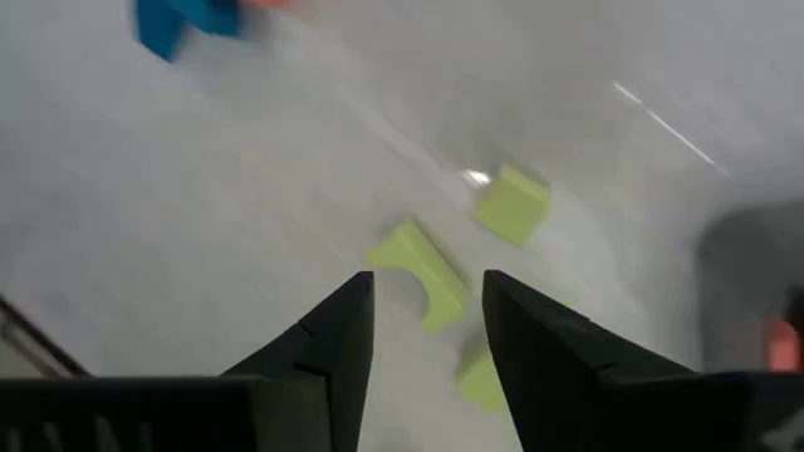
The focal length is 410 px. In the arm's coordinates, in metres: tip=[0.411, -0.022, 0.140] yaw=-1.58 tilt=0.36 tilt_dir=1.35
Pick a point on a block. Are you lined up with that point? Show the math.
Block: pixel (511, 207)
Going straight down, the gripper lands at: (495, 203)
Gap right in the image ≈ 0.008 m
Gap up in the image ≈ -0.002 m
Image right, in the arm's axes = (cos(yaw), sin(yaw)) = (cos(-1.58), sin(-1.58)) = (-0.009, -1.000)
Image up, in the arm's axes = (-sin(yaw), cos(yaw)) = (1.000, -0.009)
Move = gap right * image right + gap up * image up = 0.008 * (-0.009, -1.000) + (-0.002) * (1.000, -0.009) = (-0.002, -0.008) m
New position = tip + move = (0.411, -0.022) + (-0.002, -0.008) = (0.409, -0.030) m
Length of the move = sqrt((-0.002)^2 + (-0.008)^2) = 0.008 m
Lined up (within 0.02 m)? 0.008 < 0.02, so yes
